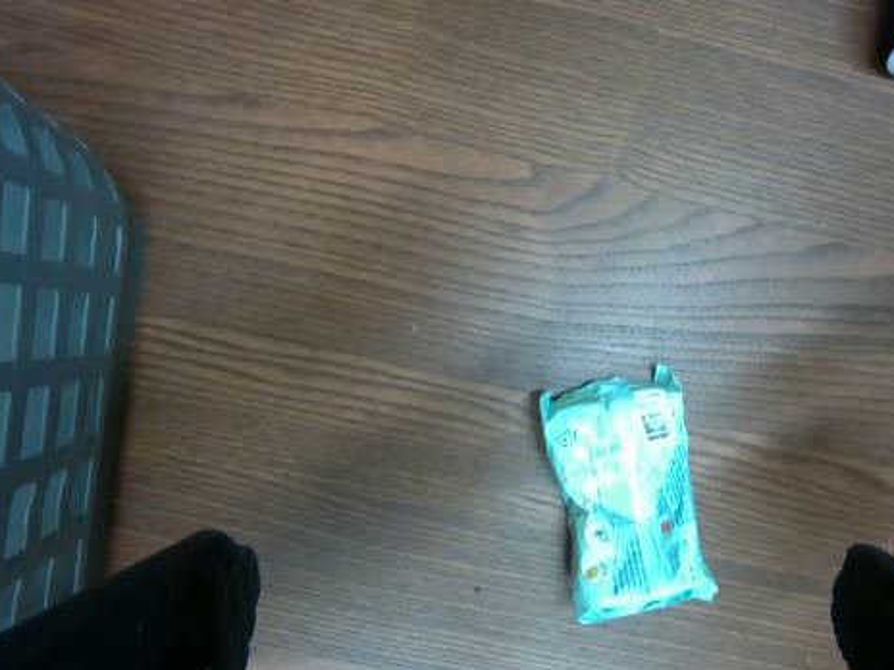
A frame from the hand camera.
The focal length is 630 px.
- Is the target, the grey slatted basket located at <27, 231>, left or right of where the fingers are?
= left
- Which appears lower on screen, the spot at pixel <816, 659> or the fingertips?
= The spot at pixel <816, 659>
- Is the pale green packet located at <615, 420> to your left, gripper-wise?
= Nope
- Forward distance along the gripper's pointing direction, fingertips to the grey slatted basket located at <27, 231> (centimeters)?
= 13.8
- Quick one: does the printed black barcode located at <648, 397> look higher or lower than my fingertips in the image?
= Higher
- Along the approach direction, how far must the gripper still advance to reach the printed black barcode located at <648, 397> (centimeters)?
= 20.9
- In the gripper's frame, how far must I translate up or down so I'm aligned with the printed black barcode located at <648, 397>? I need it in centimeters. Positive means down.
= 9.3
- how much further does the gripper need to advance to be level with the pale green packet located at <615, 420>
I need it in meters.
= 0.200
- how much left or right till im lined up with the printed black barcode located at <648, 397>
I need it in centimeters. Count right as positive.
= 5.7
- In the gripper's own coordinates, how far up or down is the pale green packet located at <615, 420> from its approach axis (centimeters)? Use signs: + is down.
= 10.2
